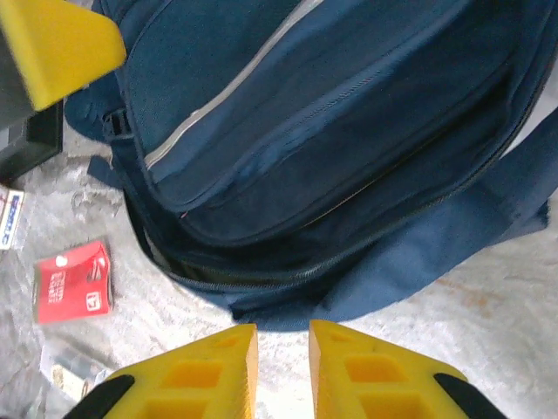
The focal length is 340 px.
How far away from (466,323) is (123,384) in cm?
18.7

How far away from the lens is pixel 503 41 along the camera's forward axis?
0.151 metres

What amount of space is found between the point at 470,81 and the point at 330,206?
0.292ft

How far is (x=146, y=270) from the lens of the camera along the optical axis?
33.8 cm

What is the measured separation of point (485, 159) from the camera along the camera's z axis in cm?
15.1

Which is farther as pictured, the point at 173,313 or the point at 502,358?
the point at 173,313

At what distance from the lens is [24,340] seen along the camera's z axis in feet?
1.487

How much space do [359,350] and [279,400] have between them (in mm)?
202

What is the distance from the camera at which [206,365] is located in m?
0.071

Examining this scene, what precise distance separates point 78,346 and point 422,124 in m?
0.421

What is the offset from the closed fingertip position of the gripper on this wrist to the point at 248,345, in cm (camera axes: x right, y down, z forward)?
(-0.9, -0.4, -1.4)

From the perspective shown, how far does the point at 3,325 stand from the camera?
492 mm

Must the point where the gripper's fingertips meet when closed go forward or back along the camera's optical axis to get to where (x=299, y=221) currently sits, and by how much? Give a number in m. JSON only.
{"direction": "forward", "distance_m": 0.100}

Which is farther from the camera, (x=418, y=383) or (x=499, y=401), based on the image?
(x=499, y=401)

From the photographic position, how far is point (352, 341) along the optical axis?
78mm

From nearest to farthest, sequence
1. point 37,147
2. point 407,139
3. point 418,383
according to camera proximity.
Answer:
point 418,383 → point 407,139 → point 37,147

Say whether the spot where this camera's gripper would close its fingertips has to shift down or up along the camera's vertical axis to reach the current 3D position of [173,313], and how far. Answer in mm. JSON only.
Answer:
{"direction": "down", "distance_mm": 60}

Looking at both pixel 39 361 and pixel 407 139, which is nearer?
pixel 407 139

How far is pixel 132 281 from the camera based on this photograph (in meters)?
0.347

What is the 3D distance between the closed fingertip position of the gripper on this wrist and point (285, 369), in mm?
171

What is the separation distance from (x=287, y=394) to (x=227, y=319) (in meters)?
0.075

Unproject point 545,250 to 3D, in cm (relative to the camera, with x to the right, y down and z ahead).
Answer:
(13.7, 2.1, 17.4)

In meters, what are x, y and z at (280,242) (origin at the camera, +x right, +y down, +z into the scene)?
(0.000, 0.019, 0.200)

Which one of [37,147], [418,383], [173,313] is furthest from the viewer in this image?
[37,147]

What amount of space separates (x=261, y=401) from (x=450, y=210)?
0.630 feet

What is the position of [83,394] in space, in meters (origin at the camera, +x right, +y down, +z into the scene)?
(-0.200, 0.187, 0.340)

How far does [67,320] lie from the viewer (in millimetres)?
403
